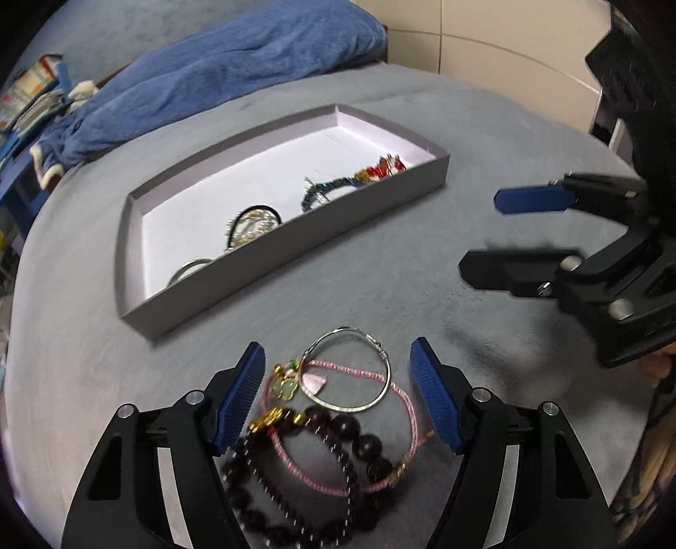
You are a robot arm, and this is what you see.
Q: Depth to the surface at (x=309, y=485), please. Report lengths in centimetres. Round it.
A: 9 cm, roughly.
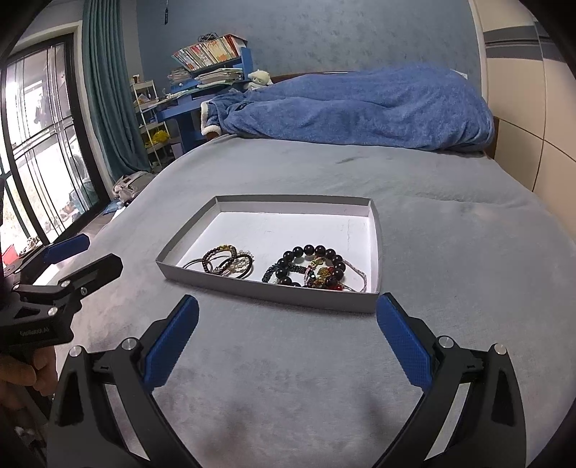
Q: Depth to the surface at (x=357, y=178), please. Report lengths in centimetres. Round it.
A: 50 cm, roughly.
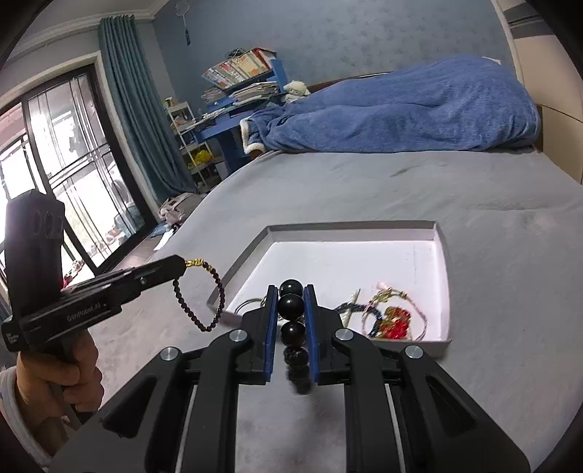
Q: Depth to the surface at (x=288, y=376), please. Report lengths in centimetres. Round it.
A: 20 cm, roughly.
